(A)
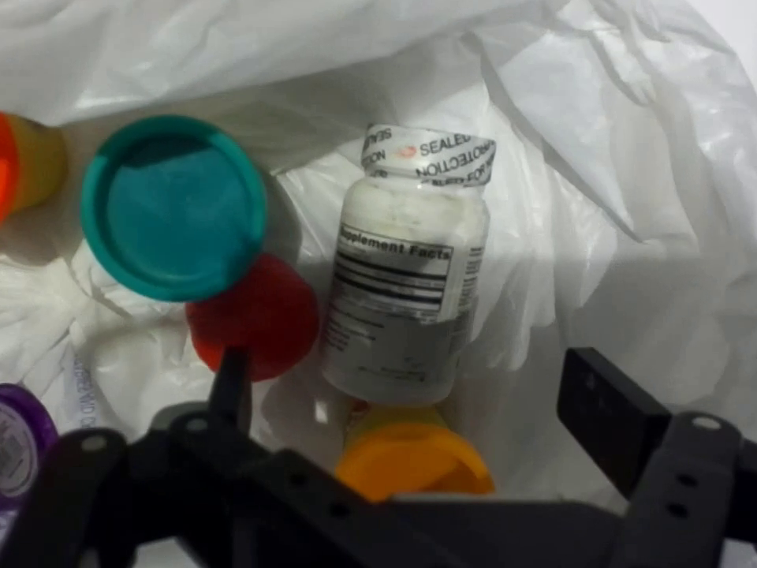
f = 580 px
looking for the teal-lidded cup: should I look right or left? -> left
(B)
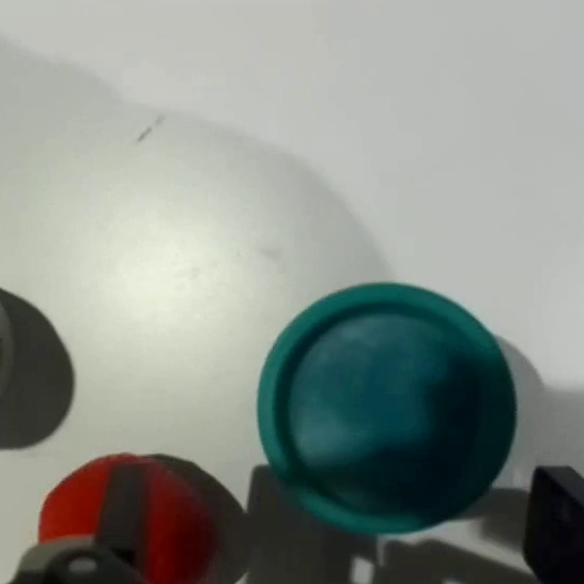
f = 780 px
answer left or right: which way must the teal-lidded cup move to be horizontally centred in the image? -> left
